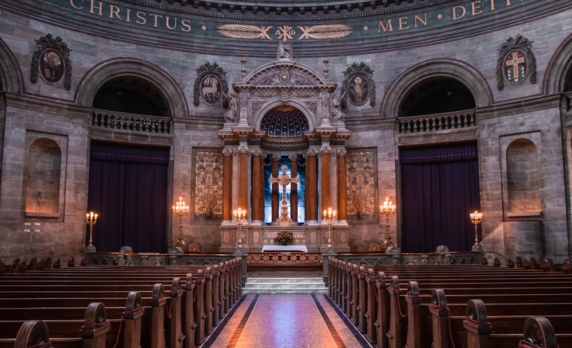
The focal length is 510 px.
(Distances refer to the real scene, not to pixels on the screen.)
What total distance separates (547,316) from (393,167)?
18.3 metres

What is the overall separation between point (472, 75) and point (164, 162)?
1422 cm

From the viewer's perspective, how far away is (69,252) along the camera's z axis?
2003cm

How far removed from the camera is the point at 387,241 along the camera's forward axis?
68.7 feet

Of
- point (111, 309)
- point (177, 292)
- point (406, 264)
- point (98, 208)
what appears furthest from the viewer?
point (98, 208)

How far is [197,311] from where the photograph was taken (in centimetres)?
888

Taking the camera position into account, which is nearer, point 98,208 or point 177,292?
point 177,292

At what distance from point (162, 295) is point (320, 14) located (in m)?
20.6

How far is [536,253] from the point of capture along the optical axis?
19016 mm

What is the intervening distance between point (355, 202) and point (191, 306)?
1596cm

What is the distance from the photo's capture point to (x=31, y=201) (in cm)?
1984

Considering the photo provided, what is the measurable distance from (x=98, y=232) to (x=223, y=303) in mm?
12375

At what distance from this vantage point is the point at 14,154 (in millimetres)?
19172

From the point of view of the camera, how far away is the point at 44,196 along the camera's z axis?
798 inches

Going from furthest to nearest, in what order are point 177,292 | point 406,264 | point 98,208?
1. point 98,208
2. point 406,264
3. point 177,292

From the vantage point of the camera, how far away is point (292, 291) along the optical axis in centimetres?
1542

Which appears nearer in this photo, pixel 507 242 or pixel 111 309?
pixel 111 309

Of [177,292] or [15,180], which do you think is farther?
[15,180]

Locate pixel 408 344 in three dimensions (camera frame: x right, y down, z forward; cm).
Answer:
(158, 220, 661)

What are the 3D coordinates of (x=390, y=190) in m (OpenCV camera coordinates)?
(4.77, 0.74, 23.28)

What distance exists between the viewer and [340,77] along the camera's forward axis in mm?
24375

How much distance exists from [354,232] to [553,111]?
946cm

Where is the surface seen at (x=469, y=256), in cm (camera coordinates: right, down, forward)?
(683, 305, 1903)
